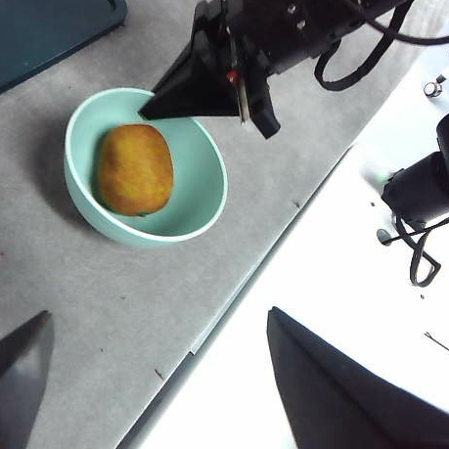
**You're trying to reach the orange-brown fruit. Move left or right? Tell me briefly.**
Hmm, left.

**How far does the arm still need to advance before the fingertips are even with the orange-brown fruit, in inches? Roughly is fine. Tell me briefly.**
8 in.

